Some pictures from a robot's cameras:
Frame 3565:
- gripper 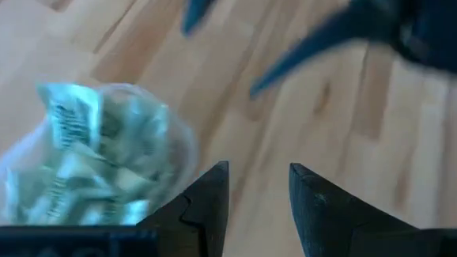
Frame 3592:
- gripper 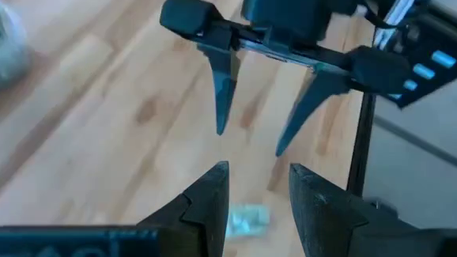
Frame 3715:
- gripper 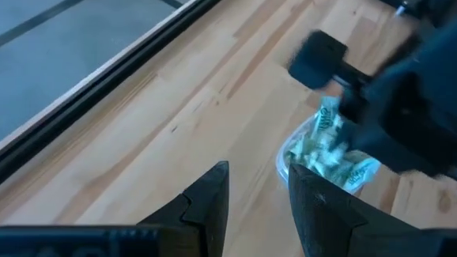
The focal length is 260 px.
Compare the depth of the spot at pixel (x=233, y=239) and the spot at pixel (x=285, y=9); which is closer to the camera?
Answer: the spot at pixel (x=233, y=239)
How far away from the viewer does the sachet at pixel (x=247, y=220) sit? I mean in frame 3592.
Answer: 26 centimetres
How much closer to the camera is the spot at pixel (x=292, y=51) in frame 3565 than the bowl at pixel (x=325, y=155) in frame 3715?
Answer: 15 centimetres
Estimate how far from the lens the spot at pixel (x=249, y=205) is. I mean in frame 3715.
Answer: 31 centimetres
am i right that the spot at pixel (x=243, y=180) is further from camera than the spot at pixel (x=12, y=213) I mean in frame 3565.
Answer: yes
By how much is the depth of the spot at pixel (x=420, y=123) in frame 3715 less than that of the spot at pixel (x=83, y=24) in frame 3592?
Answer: 15 centimetres
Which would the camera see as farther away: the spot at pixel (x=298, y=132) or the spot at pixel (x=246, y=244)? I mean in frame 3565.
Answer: the spot at pixel (x=298, y=132)
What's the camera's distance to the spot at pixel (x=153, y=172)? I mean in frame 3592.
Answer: 26 centimetres
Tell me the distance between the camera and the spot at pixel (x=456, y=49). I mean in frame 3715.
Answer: 11 centimetres
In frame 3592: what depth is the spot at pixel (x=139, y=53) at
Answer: 31 centimetres
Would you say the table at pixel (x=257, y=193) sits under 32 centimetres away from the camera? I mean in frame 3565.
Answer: yes
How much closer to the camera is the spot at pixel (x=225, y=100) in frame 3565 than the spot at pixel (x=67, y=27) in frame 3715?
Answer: 136 centimetres
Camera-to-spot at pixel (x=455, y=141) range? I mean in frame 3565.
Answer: 31 centimetres
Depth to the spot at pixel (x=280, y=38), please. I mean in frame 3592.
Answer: 19 centimetres
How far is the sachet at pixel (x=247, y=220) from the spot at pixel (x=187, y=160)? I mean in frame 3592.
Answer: 9 centimetres
